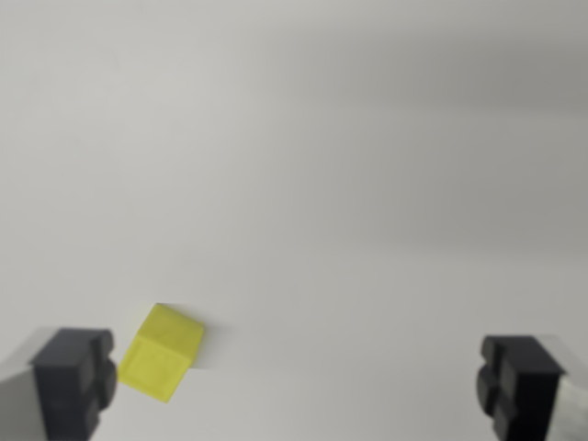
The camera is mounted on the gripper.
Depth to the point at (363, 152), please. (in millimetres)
Around 406 millimetres.
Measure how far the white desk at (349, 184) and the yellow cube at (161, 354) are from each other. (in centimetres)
My estimate is 22.5 centimetres.
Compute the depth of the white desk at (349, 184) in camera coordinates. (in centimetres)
The white desk at (349, 184) sits about 41.5 centimetres away.
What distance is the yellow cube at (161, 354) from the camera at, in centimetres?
Looks like 41.5 centimetres.
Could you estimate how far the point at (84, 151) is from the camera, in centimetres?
It's 40.8 centimetres away.
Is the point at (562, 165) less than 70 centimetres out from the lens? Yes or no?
Yes.
